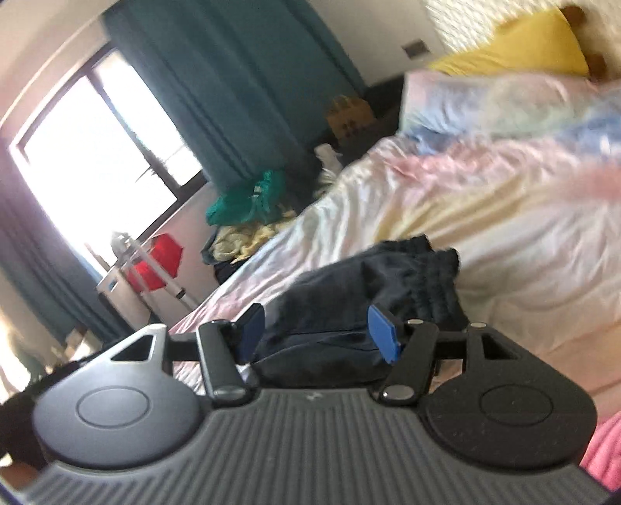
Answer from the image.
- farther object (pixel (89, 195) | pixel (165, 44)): pixel (89, 195)
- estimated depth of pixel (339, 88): 1.82 m
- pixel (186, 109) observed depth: 1.54 m
